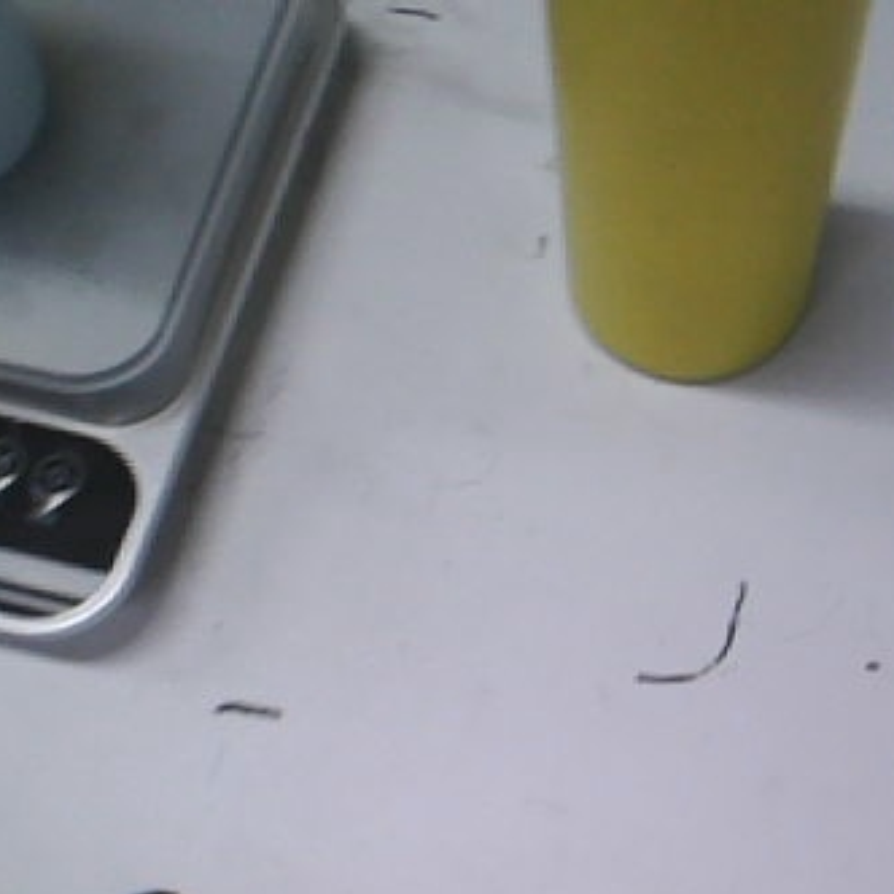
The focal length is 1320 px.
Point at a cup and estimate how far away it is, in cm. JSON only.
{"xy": [701, 109], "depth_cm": 25.3}
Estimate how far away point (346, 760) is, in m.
0.312
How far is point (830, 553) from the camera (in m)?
0.333
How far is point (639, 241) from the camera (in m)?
0.298
